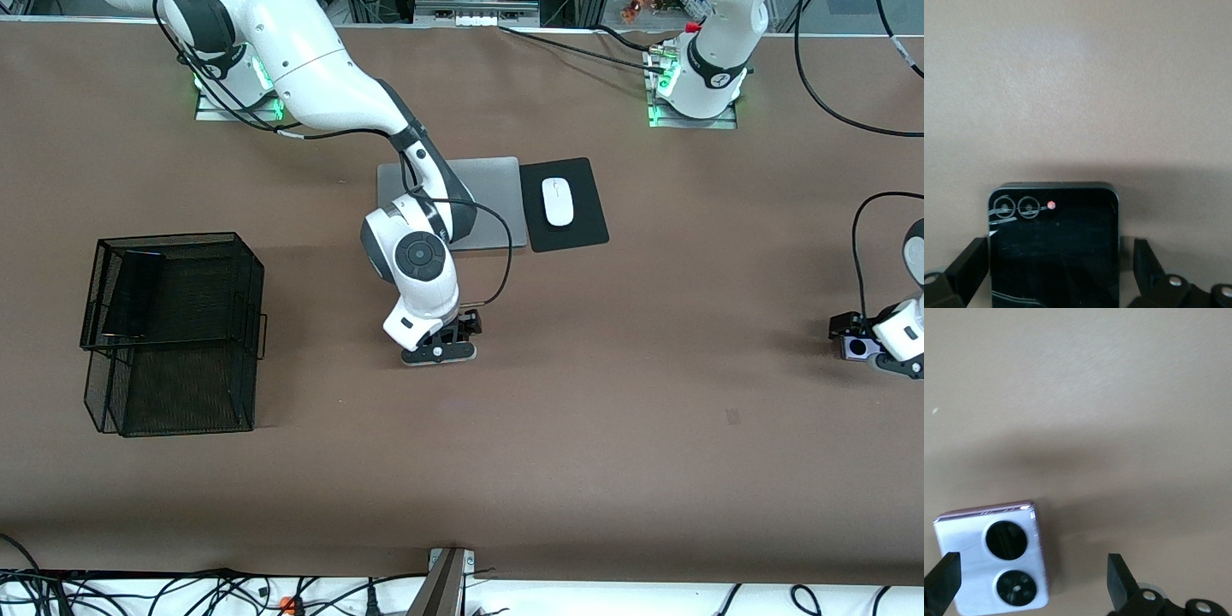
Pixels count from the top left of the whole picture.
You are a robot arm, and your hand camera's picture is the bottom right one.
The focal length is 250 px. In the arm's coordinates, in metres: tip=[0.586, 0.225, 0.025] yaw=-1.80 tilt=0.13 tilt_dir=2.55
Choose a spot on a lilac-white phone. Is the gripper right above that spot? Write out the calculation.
Lilac-white phone: at (994, 561)
Where the gripper would land: (1037, 544)
Error right in the image ≈ -0.033 m
Error up in the image ≈ -0.014 m
Image right, in the arm's axes = (cos(yaw), sin(yaw)) = (cos(-1.80), sin(-1.80)) = (-0.227, -0.974)
Image up, in the arm's axes = (-sin(yaw), cos(yaw)) = (0.974, -0.227)
Move = error right · image right + error up · image up = -0.033 · (-0.227, -0.974) + (-0.014) · (0.974, -0.227) = (-0.006, 0.035) m
Target = tip + move = (0.586, 0.225) + (-0.006, 0.035) = (0.580, 0.260) m
Distance to move = √((-0.006)² + 0.035²) = 0.036 m
Lined up (within 0.02 m)? 0.036 ≥ 0.02, so no
